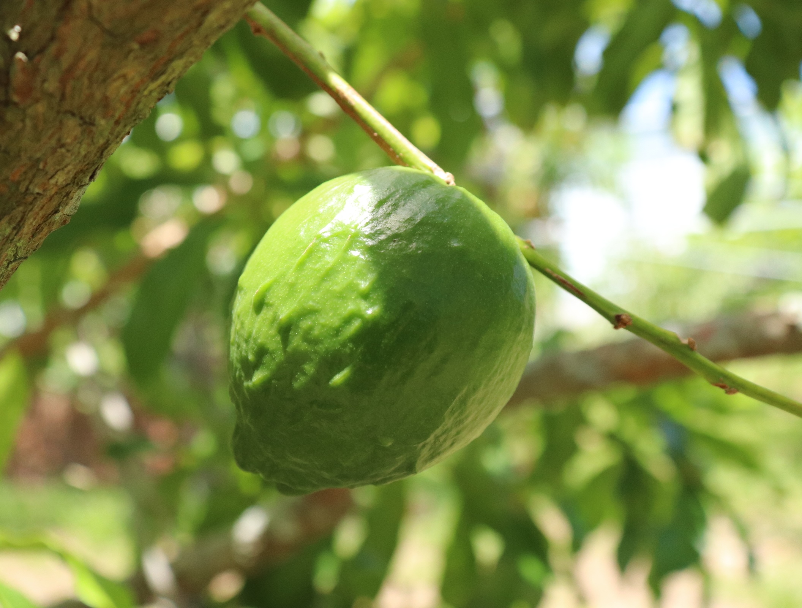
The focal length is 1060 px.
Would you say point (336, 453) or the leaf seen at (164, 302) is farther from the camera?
the leaf seen at (164, 302)
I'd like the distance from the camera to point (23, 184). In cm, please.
about 38.0cm
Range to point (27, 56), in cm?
about 36.8cm
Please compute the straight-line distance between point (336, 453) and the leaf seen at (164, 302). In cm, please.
about 31.3cm
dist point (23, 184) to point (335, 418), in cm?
about 14.3cm
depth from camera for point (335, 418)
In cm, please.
about 40.9cm
